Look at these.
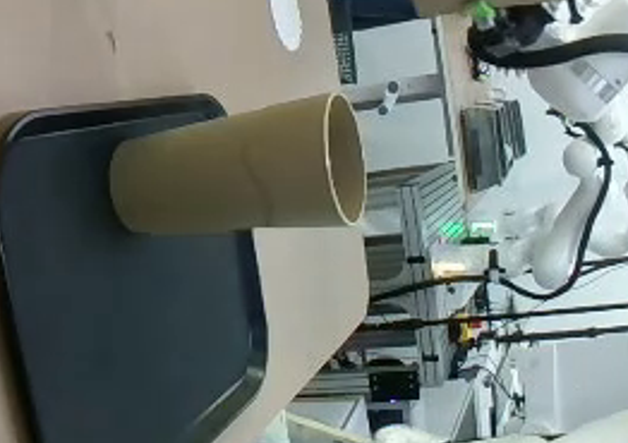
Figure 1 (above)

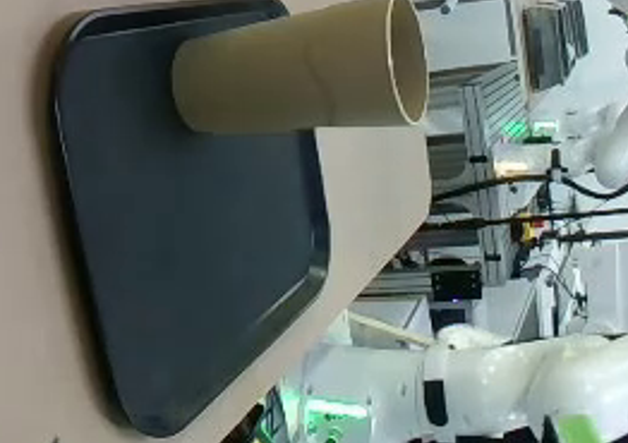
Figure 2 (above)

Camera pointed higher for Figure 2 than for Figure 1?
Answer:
no
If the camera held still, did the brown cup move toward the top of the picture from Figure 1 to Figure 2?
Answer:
yes
